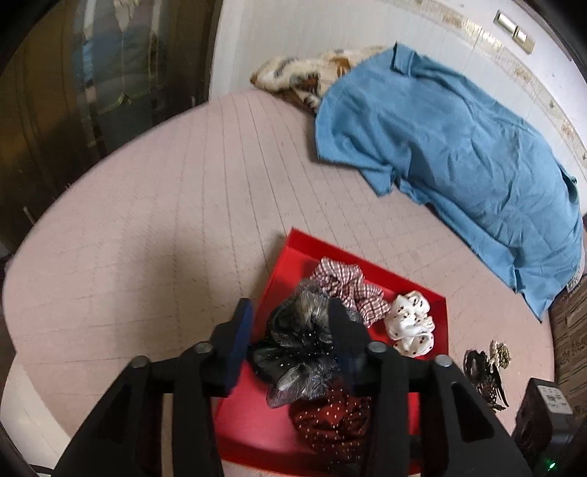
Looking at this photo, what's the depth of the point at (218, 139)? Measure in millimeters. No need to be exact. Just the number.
381

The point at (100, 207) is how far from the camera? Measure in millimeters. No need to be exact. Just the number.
237

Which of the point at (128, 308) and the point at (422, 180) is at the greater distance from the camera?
point at (422, 180)

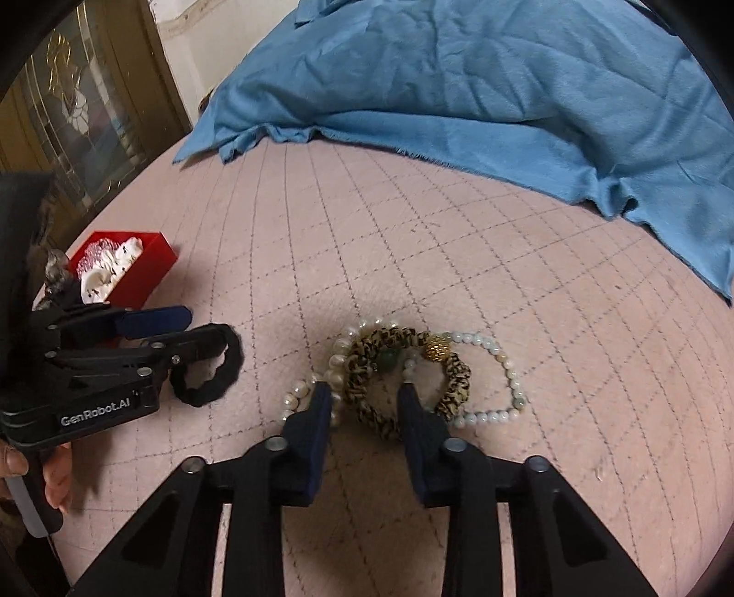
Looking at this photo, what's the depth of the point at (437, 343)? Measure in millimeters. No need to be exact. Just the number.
139

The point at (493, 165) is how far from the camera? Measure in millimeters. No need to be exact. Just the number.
244

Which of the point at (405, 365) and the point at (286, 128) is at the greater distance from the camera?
point at (286, 128)

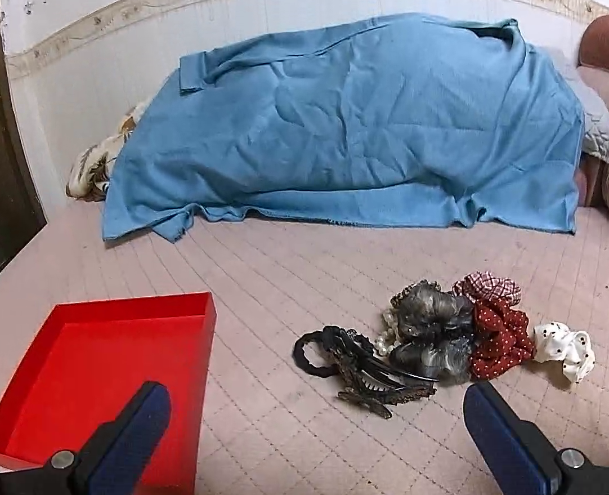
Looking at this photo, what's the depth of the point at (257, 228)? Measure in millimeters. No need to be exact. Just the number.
598

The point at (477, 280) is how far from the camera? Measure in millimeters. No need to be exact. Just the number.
322

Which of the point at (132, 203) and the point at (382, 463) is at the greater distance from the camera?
point at (132, 203)

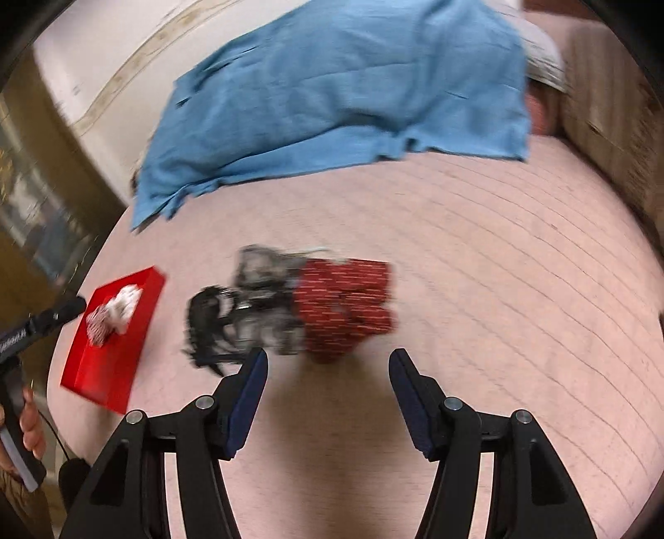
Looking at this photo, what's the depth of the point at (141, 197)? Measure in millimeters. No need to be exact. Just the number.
560

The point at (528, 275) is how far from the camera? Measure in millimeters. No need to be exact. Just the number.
198

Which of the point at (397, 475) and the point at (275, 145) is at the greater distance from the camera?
point at (275, 145)

